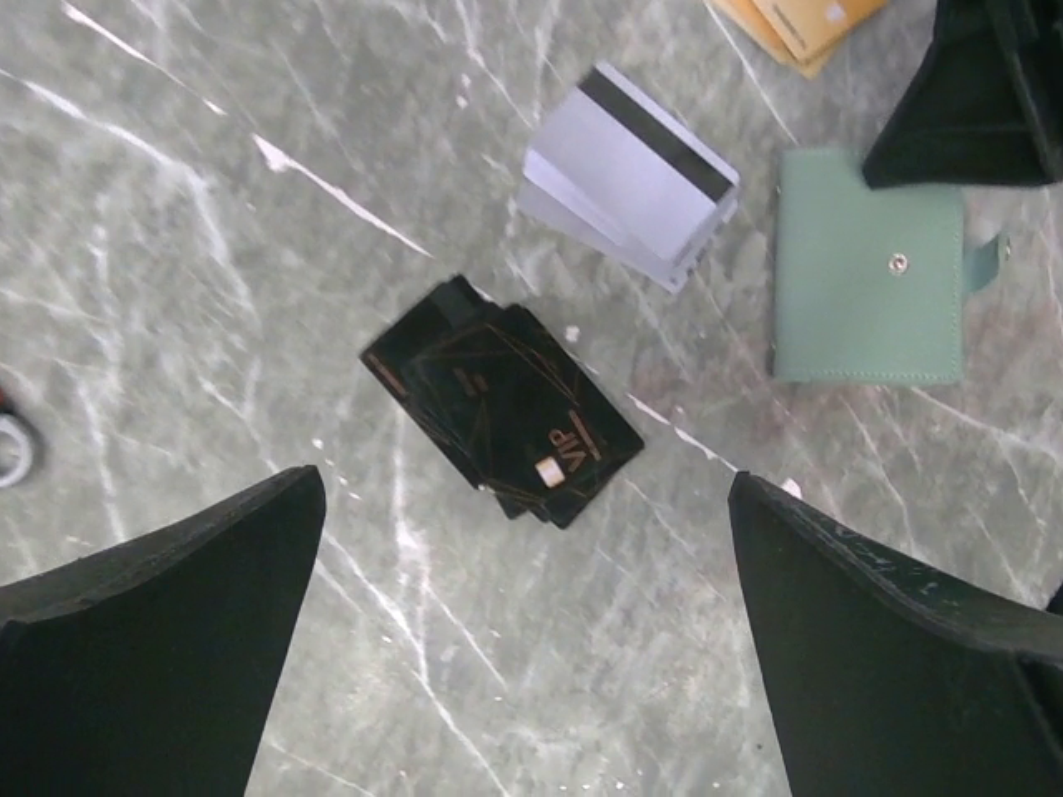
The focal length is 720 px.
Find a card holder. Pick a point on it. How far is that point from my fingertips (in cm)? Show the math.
Where the fingertips would meet: at (523, 487), depth ≈ 14.9 cm
Card holder: at (866, 266), depth ≈ 31.8 cm
Ahead = object depth - fingertip depth = 31.8 - 14.9 = 16.9 cm
Right of the fingertips ≈ 14.5 cm
Down from the fingertips ≈ -7.8 cm
Distance = sqrt(ahead^2 + right^2 + down^2) = sqrt(16.9^2 + 14.5^2 + (-7.8)^2) = 23.6 cm
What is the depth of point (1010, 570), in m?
0.332
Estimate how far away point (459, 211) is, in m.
0.337
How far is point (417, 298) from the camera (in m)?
0.335
